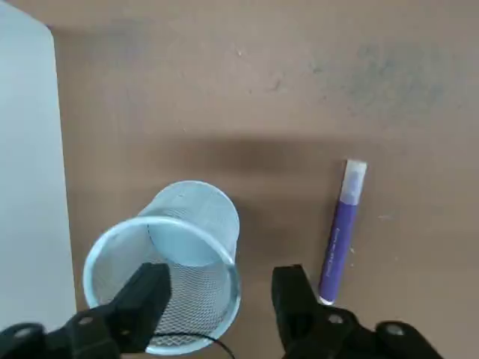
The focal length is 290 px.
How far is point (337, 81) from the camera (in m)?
0.222
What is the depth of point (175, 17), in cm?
21.4
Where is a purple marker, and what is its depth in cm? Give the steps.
Location: (340, 241)
Opposite edges: (331, 230), (351, 234)
Size in pixels = √((351 - 331)² + (234 - 230)²) = 20 px
Real size ≈ 1.7 cm
Distance from the camera = focal length × real size / size in pixels = 290 × 1.7 / 20 = 24.6 cm
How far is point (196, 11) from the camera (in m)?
0.212
